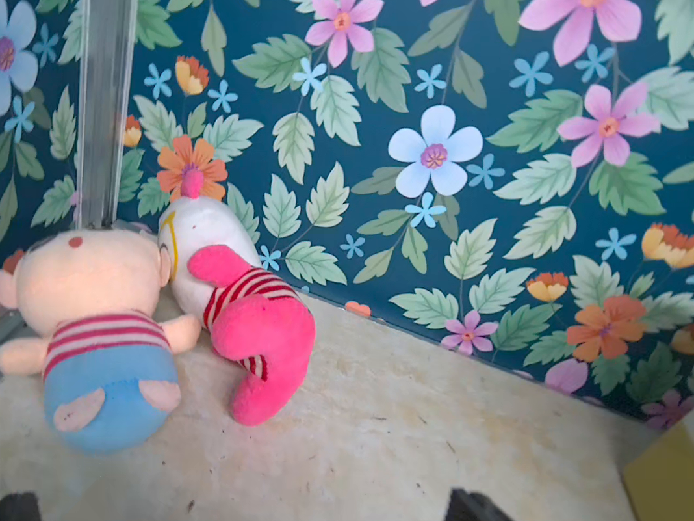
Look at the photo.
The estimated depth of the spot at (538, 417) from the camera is 507 mm.
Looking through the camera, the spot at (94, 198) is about 477 mm away.
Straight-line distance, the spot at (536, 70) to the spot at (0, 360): 486 mm.
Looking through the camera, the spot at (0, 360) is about 229 mm away.
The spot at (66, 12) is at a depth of 357 mm.
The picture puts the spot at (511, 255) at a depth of 530 mm.
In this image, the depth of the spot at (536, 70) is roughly 444 mm.
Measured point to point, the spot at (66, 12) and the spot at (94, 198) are 194 mm apart.
